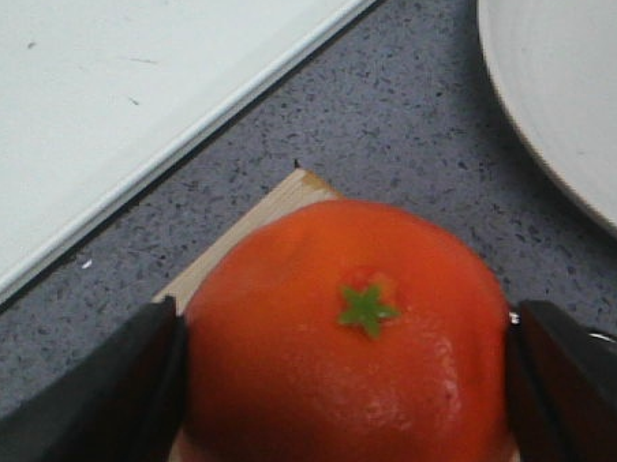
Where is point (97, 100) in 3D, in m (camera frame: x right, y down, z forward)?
(-0.067, -0.042, 0.217)

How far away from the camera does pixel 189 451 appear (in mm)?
116

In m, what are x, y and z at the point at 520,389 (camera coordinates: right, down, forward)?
(0.034, 0.026, 0.109)

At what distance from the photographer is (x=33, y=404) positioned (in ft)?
0.285

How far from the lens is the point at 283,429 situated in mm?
105

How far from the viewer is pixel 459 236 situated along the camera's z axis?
194 millimetres

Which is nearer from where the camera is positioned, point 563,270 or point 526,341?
point 526,341

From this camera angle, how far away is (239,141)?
21.2cm

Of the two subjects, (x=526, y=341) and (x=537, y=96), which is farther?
(x=537, y=96)

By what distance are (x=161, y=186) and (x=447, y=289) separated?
0.114 meters

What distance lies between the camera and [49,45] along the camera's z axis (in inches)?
8.96

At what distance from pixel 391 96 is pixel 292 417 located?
0.138 m

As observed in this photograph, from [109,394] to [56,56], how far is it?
0.550 ft

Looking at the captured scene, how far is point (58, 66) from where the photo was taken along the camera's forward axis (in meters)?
0.224

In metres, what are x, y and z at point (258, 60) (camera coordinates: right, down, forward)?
(-0.016, -0.056, 0.221)

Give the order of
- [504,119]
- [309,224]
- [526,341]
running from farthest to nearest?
1. [504,119]
2. [309,224]
3. [526,341]

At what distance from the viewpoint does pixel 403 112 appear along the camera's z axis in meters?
0.215

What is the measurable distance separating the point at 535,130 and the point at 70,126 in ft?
0.460

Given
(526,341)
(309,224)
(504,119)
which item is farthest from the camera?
(504,119)

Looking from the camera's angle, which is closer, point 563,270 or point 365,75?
point 563,270

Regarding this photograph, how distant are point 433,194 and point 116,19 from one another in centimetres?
12.4

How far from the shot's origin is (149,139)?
0.207 metres

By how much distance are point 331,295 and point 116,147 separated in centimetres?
12.0
